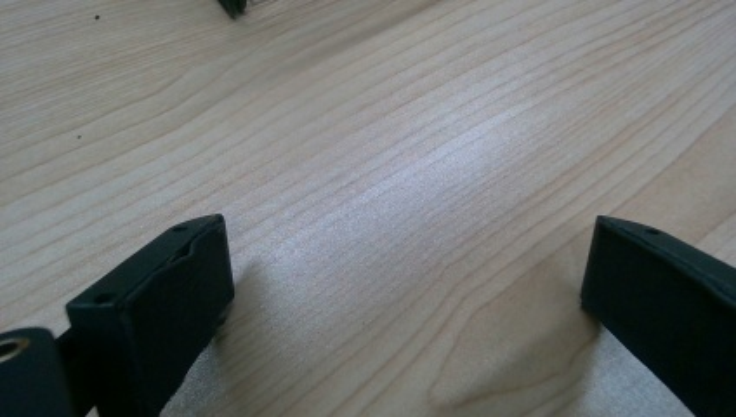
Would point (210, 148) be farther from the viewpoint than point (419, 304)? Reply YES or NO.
YES
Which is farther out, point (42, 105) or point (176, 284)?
Point (42, 105) sits farther back.
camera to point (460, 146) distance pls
Roughly 12.0 cm from the viewpoint.
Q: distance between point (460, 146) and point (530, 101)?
It's about 3.2 cm.
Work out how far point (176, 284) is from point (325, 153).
About 6.4 cm apart.
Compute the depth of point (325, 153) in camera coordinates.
Close to 11.8 cm.
